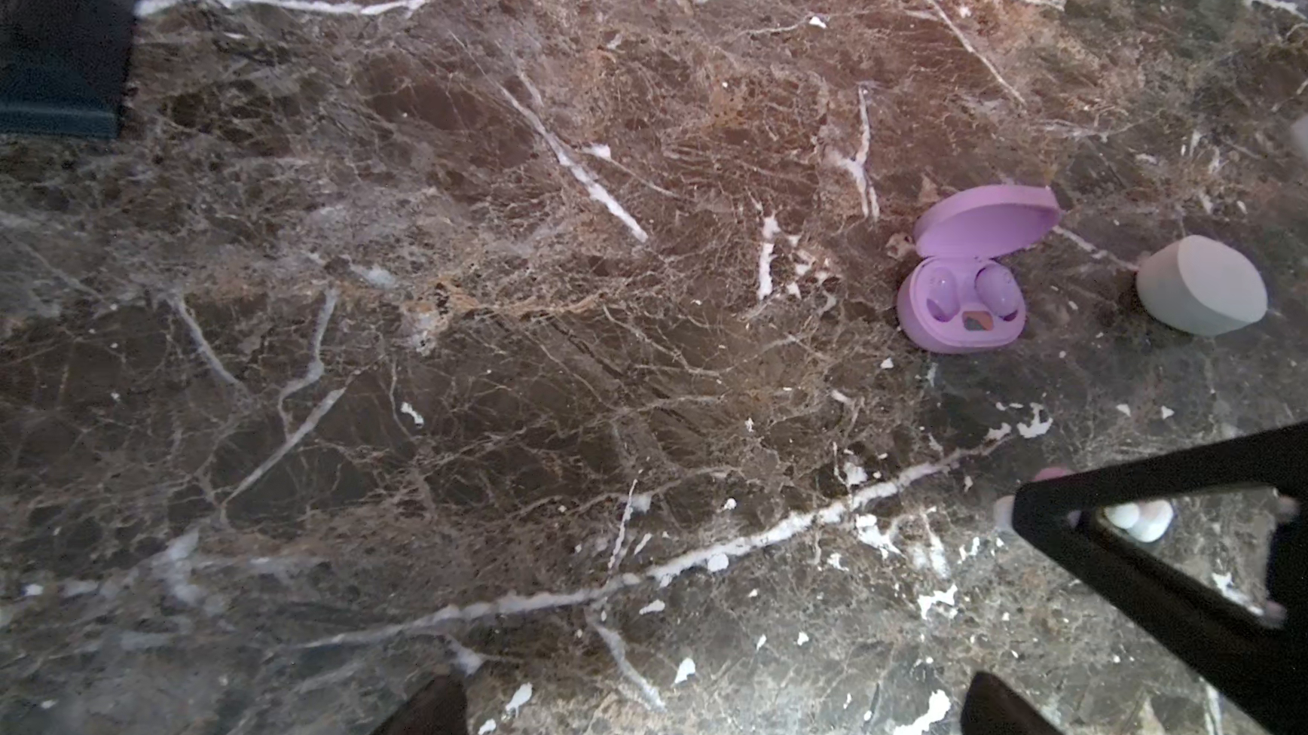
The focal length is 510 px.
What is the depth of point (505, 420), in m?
0.18
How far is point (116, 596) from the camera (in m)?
0.15
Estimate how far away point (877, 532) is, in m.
0.21
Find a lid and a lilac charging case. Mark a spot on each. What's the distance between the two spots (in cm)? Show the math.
Lid: pixel (987, 221), depth ≈ 20.4 cm
Lilac charging case: pixel (961, 303), depth ≈ 22.2 cm
Difference in the image plane ≈ 2.7 cm
Depth difference = 22.2 − 20.4 = 1.8 cm
Total distance = √(difference in the image plane² + depth difference²) = √(2.7² + 1.8²) = 3.2 cm
